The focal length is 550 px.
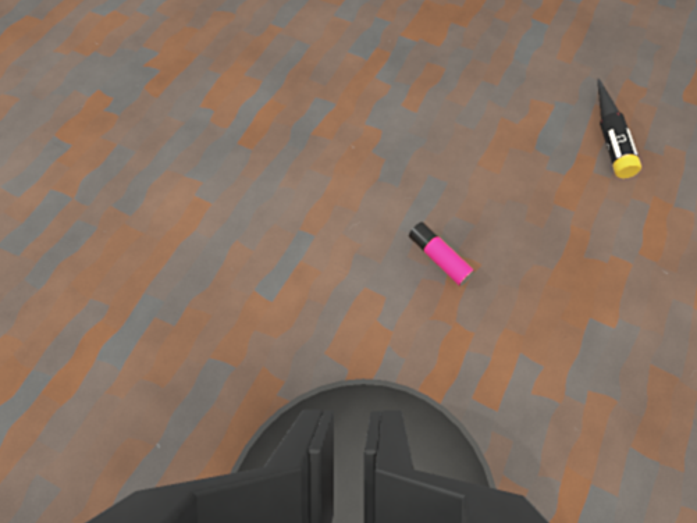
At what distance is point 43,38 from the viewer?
49.0cm

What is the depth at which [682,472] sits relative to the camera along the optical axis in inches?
11.85

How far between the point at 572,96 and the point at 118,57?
0.374m

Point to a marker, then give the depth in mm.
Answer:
(617, 137), 390 mm

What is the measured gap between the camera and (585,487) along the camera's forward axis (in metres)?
0.302

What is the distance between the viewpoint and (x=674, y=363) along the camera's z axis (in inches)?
12.96

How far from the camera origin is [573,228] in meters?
0.377

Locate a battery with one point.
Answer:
[441,253]

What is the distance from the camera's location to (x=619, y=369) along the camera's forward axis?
33.0 cm

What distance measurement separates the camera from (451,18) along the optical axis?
47.8 cm

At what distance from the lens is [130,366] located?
0.354 metres

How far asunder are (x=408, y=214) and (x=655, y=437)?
21.2cm

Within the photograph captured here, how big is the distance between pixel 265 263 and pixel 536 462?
21.3 centimetres

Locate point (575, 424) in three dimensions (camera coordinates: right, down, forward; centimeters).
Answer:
(13.6, 9.8, 31.8)

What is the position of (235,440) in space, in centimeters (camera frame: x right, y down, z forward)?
(-6.5, 10.4, 32.9)
